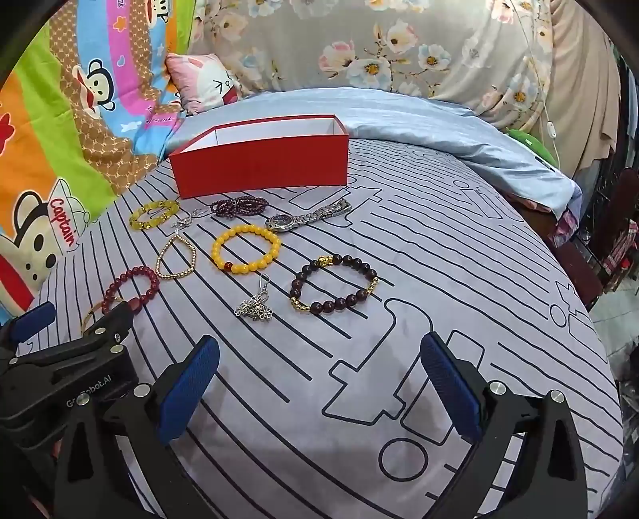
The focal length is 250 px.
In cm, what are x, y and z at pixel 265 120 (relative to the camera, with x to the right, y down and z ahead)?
(-9.9, -26.6, 38.0)

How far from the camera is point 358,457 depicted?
0.311 feet

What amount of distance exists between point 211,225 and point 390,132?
410 millimetres

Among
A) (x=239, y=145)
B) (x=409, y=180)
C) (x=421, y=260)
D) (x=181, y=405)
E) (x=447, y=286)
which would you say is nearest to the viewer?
(x=181, y=405)

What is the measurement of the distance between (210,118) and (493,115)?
1.286 metres

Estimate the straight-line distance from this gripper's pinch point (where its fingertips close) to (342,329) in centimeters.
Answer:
2.7

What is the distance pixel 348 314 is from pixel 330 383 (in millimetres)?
49

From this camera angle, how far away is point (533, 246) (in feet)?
0.686

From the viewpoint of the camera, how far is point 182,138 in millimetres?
464

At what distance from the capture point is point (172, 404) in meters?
0.062

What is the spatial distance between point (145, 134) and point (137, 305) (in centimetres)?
58.3

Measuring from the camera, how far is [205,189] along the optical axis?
0.285 metres

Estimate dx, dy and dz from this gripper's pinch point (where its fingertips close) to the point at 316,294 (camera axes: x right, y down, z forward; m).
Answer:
(-0.005, -0.018, 0.046)

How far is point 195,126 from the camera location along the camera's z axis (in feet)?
1.804

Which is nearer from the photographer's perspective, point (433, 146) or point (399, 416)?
point (399, 416)

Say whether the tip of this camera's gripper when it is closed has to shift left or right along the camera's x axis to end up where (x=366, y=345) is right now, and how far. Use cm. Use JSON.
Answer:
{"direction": "right", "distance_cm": 2.6}

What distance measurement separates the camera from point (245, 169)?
27.1 centimetres

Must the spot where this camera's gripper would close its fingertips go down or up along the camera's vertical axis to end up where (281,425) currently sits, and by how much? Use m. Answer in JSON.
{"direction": "down", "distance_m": 0.044}

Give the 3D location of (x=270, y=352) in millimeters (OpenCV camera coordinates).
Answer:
(-31, 50, 141)

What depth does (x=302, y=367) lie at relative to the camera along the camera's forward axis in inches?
5.26

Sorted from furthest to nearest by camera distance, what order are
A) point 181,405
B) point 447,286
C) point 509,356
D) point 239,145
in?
point 239,145 > point 447,286 > point 509,356 > point 181,405

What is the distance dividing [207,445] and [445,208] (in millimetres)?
308

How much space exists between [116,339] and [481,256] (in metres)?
0.287

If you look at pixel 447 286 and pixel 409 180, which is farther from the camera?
pixel 409 180

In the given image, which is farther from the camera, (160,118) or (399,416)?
(160,118)

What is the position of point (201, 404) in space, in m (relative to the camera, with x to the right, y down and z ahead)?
(-0.068, 0.076, 0.113)

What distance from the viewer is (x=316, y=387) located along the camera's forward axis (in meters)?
0.124
